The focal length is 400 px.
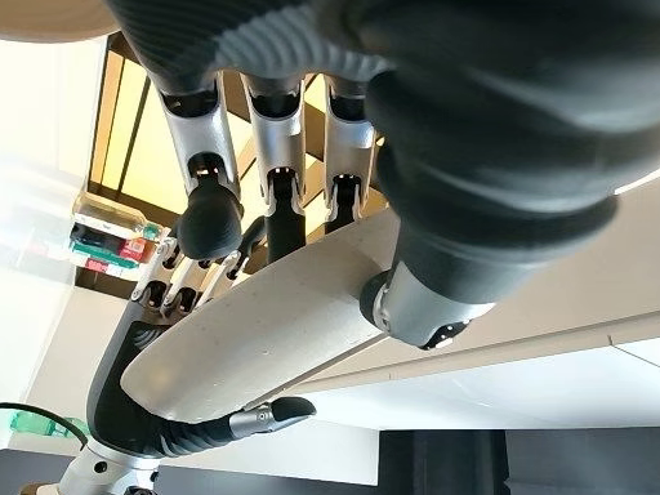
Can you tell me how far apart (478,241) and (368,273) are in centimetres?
5.2

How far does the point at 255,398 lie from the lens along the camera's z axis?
0.146 metres

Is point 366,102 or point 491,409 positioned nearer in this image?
point 366,102

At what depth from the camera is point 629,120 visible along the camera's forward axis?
0.176 ft

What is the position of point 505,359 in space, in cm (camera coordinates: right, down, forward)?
(28.5, 18.2, 66.2)

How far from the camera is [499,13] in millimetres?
49

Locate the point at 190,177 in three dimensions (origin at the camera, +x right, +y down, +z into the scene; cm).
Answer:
(-4.4, -2.2, 13.0)

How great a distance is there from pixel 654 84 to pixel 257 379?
12.3 cm

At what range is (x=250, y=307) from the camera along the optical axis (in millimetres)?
125

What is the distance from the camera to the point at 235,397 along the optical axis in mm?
142

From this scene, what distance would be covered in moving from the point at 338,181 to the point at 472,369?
24.85 inches

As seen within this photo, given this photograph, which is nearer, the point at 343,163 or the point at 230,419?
the point at 343,163

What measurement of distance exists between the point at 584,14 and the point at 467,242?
0.110ft

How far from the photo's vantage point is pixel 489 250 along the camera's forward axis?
0.229 ft

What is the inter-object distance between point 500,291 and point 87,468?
0.251m

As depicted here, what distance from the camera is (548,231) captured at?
0.067 metres

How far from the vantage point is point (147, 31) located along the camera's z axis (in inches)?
3.11

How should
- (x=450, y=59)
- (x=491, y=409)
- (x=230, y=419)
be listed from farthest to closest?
(x=491, y=409), (x=230, y=419), (x=450, y=59)

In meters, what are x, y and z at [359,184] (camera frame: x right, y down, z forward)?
(0.012, -0.025, 0.170)

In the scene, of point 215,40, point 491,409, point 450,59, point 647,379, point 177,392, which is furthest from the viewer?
point 491,409

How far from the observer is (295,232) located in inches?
6.69

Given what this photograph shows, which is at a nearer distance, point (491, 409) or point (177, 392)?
point (177, 392)
